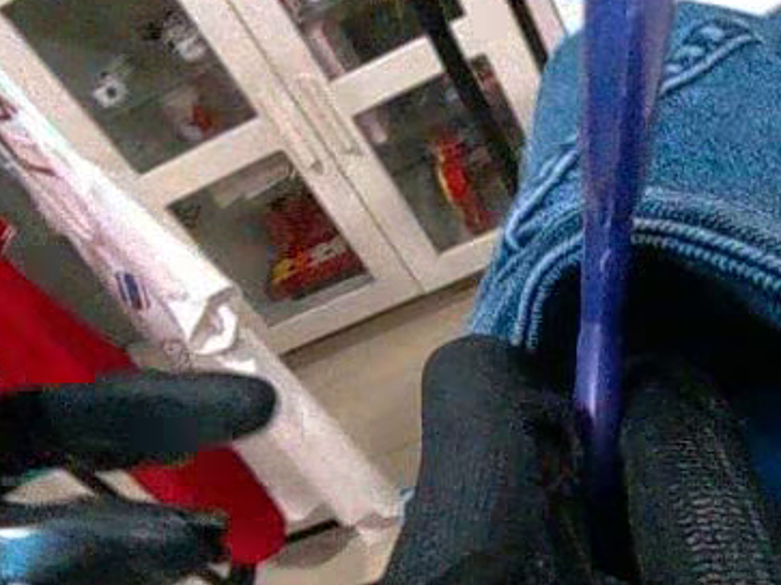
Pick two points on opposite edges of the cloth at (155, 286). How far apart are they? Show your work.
Real span: about 60.1 cm
Edges: (3, 121), (379, 530)
Span in the image = sqrt((379 - 3)^2 + (530 - 121)^2) = 556 px
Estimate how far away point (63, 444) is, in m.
0.250
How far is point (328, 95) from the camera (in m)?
1.313
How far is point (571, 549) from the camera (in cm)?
6.2
